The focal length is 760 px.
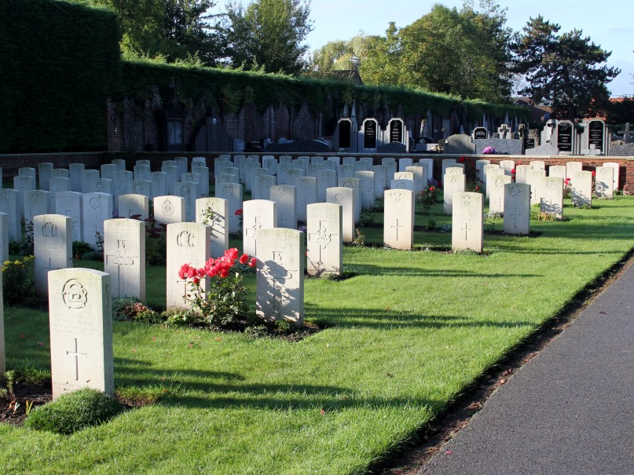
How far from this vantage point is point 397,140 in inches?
1337

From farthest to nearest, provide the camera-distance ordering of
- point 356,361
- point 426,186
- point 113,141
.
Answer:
point 113,141 > point 426,186 > point 356,361

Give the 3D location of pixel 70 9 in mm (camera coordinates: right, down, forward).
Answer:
(-8784, -8113, 26952)

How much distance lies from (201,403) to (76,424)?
0.84m

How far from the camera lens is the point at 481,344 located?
6.65m

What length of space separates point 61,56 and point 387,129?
14.5m

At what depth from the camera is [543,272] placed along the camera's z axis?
10.2m

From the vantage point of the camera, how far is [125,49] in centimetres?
4389

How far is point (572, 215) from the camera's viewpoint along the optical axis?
16576 millimetres

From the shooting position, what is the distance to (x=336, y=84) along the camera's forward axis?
139 ft

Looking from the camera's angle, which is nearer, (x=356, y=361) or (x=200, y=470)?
(x=200, y=470)

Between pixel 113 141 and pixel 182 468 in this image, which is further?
pixel 113 141

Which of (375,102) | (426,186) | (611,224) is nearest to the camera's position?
(611,224)

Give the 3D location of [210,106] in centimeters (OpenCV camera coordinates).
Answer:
(-462, -568, 3287)

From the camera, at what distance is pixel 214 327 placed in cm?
738

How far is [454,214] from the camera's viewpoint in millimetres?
12066

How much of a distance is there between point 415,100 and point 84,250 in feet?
133

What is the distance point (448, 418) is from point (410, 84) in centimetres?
5675

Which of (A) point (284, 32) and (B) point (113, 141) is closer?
(B) point (113, 141)

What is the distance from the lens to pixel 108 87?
28.7 m

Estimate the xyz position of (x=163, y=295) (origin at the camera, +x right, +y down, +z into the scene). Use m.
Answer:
(-1.76, 0.67, 8.73)

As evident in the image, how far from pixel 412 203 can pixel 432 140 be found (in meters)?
30.1

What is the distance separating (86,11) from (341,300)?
22.8 metres
